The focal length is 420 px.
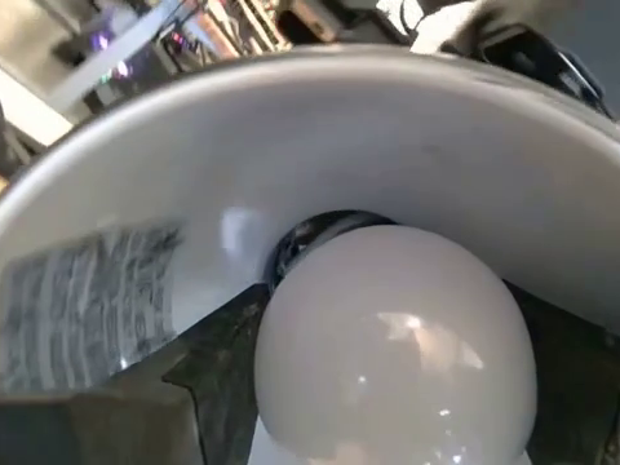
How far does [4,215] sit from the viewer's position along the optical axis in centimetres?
6.9

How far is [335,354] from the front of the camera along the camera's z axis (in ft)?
0.247

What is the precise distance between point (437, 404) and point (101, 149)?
2.76 inches

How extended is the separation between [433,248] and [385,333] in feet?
0.067

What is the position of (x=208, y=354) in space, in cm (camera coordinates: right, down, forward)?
(-1.6, 2.0, 7.0)

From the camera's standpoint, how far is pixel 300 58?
0.062m

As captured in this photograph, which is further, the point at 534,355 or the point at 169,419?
the point at 534,355

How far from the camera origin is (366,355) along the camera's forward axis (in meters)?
0.074

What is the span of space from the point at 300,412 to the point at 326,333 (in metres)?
0.015

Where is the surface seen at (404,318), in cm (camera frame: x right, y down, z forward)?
(1.7, 1.5, 7.4)

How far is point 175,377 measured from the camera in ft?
0.206

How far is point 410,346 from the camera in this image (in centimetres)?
7.3

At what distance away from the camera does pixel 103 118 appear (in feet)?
0.222

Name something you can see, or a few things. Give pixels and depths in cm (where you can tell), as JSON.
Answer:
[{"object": "dark socket", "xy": [310, 239]}, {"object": "white frosted lightbulb", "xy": [395, 355], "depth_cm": 7.3}]

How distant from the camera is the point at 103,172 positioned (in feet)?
0.241

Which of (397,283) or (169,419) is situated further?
(397,283)
